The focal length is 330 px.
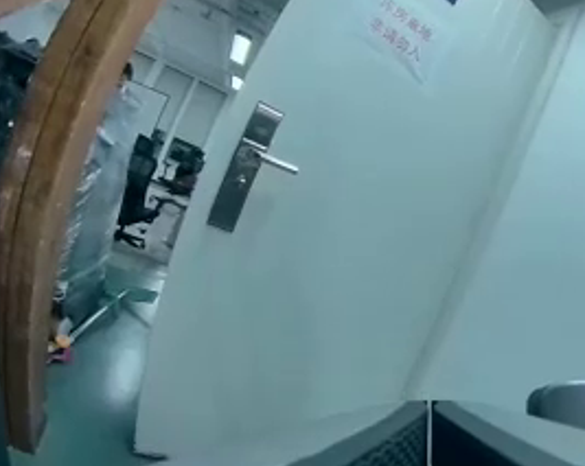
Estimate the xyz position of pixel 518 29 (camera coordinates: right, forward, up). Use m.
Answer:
(0.756, 0.901, 0.779)

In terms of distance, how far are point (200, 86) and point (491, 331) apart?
17.201 ft

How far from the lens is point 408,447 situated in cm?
8.5

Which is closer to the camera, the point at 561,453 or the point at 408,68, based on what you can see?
the point at 561,453

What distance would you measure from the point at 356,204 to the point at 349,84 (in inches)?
13.61

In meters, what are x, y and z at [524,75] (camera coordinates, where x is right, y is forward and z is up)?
(0.808, 0.945, 0.613)

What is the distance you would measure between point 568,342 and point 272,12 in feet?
12.575

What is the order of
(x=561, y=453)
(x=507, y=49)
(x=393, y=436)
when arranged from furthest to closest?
(x=507, y=49), (x=393, y=436), (x=561, y=453)

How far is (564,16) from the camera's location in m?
0.906

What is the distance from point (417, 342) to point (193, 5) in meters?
4.452

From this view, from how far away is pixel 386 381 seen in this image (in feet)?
3.716

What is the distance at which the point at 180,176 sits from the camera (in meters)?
4.789

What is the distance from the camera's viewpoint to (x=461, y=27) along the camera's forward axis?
877 millimetres

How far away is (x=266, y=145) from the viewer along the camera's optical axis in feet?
2.914

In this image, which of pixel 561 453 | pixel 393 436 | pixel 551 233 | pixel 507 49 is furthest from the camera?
pixel 507 49

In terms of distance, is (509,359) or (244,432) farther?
(244,432)

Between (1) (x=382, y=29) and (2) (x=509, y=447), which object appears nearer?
(2) (x=509, y=447)

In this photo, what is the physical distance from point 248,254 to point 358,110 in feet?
1.650

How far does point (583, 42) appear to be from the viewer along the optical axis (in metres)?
0.796

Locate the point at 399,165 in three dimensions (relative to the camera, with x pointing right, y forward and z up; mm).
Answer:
(314, 959, 210)

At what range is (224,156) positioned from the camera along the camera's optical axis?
2.893 feet

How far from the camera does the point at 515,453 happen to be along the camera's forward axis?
5.6cm

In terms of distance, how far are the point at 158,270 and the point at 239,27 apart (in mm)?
3020
